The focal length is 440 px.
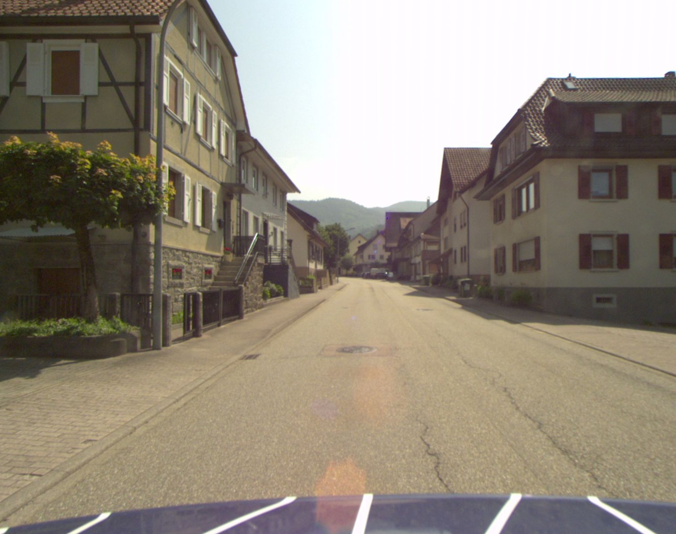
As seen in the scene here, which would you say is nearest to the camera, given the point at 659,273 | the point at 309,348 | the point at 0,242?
the point at 309,348

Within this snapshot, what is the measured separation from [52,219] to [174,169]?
243 inches

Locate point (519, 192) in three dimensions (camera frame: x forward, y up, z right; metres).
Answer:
(22.09, 3.86, 9.42)

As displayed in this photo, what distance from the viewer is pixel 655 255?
58.2 feet

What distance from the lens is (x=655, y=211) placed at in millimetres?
17820

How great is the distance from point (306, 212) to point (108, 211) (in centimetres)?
3531

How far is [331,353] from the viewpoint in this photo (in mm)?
9066

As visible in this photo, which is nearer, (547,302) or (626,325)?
(626,325)

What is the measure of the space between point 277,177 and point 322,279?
14513 millimetres

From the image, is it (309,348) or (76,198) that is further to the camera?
(309,348)

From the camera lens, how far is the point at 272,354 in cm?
921

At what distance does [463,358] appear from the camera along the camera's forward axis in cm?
811

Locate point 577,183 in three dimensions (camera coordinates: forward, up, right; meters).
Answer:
(18.10, 3.54, 10.29)

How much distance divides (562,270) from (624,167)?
203 inches

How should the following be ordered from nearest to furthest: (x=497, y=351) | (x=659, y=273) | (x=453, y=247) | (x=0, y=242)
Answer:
(x=497, y=351) → (x=0, y=242) → (x=659, y=273) → (x=453, y=247)

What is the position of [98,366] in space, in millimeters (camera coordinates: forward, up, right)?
(7477, -1640, -3899)

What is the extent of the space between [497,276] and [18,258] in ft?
74.4

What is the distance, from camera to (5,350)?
760cm

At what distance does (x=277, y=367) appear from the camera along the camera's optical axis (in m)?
7.94

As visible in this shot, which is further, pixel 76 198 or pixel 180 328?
pixel 180 328

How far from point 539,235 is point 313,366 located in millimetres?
14960

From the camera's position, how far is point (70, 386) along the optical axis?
6.40 meters

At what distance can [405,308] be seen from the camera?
19000 mm
